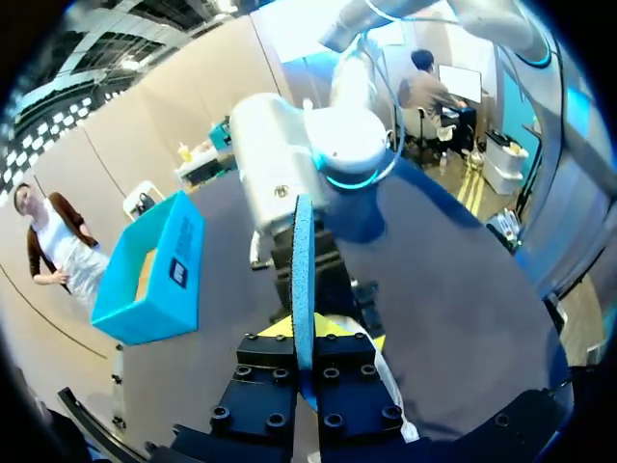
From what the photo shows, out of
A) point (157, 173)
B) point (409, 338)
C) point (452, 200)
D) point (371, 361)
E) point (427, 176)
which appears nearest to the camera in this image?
point (371, 361)

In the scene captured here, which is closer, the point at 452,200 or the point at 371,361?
the point at 371,361

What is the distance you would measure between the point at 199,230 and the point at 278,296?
339 millimetres

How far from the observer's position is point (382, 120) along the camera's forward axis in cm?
167.8

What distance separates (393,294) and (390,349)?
0.09m

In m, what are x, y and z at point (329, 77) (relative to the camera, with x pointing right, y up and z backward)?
(0.205, 1.458, -1.457)

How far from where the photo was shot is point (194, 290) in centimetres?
39.8

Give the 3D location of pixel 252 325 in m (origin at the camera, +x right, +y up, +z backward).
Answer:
(-0.097, -0.159, -0.330)

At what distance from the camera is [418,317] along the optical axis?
0.859 ft

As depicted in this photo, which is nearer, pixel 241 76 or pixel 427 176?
pixel 427 176

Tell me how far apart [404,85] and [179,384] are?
217.0 cm

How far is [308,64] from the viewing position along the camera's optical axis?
1.35 meters

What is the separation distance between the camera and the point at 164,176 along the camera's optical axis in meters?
1.90

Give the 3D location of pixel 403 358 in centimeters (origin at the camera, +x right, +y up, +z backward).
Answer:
(13.8, -17.5, -23.0)

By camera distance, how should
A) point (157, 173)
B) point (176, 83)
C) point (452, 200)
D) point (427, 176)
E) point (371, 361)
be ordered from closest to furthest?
1. point (371, 361)
2. point (452, 200)
3. point (427, 176)
4. point (176, 83)
5. point (157, 173)

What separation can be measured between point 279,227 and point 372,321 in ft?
0.52

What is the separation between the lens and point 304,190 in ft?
0.70

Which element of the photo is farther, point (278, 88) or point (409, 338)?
point (278, 88)

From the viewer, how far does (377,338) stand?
0.22 m

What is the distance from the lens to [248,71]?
144.1cm

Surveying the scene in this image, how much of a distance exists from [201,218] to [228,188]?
0.18 meters

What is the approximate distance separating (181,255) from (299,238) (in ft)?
1.41

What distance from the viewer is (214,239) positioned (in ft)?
1.72
